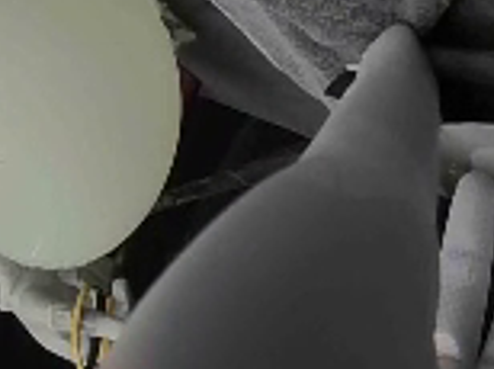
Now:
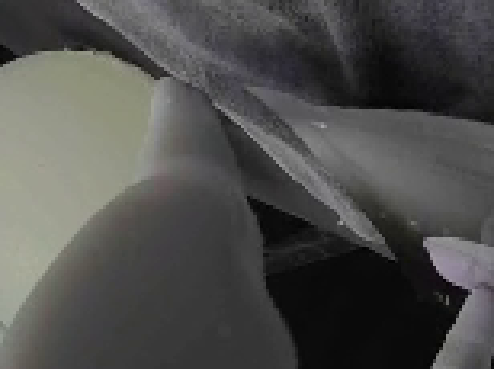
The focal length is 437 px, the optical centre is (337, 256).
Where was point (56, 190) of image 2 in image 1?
[20, 85]
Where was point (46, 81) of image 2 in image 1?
out of view
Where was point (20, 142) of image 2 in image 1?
out of view
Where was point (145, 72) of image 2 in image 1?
out of view
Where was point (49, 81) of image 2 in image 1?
out of view
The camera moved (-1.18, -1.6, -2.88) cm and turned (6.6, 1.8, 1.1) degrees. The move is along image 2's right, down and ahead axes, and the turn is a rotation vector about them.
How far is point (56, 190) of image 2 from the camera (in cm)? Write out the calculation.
Match in image 1: (20, 85)
Lens distortion: too large to triangulate
Depth ≈ 21.0 cm
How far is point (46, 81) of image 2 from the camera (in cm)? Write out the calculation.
Match in image 1: out of view, so can't triangulate
Depth ≈ 20.7 cm
